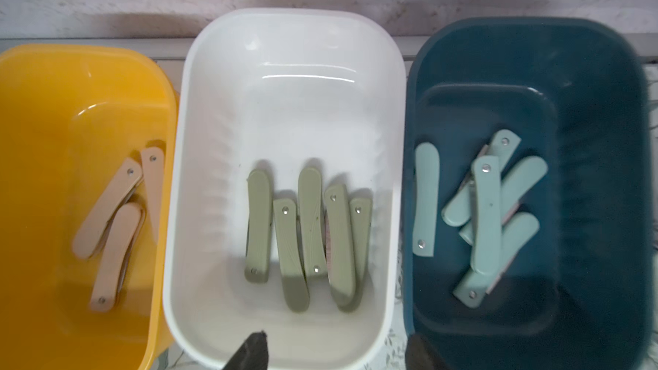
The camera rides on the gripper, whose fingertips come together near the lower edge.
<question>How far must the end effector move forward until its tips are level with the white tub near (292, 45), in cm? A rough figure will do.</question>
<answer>18 cm.</answer>
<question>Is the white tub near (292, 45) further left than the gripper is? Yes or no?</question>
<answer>Yes.</answer>
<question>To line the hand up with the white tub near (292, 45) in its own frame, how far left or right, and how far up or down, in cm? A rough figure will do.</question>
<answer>4 cm left; 11 cm up.</answer>
